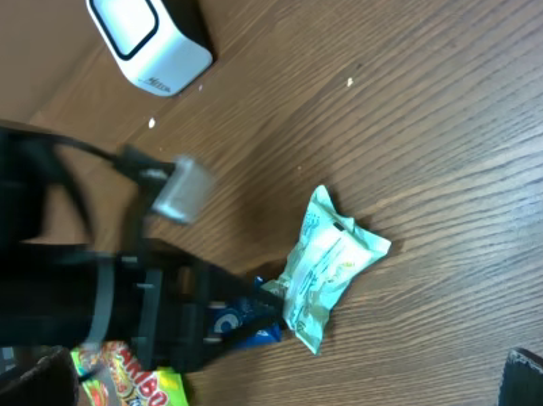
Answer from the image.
Q1. lateral offset of the teal packet from the gripper fingers (inches)?
A1. 1.5 inches to the right.

Q2. How far must the end effector move forward until its tips are level with the teal packet (inches)?
A2. Roughly 8.8 inches.

